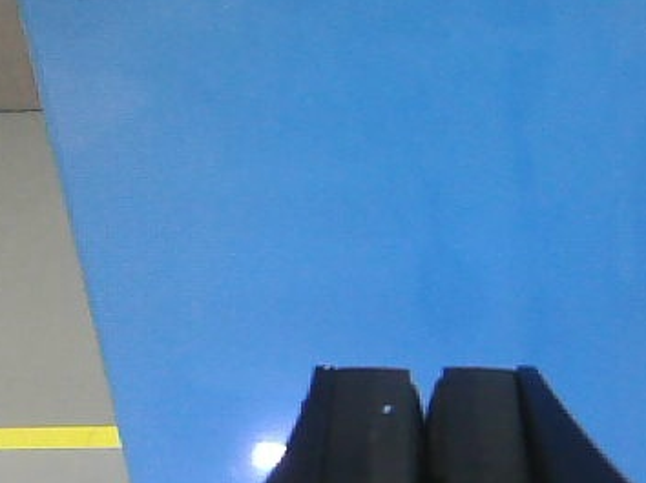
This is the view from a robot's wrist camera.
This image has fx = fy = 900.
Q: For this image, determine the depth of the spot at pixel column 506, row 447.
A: Roughly 3.8 inches.
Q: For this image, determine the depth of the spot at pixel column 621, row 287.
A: Roughly 20.4 inches.
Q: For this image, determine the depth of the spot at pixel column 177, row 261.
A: Roughly 22.2 inches.
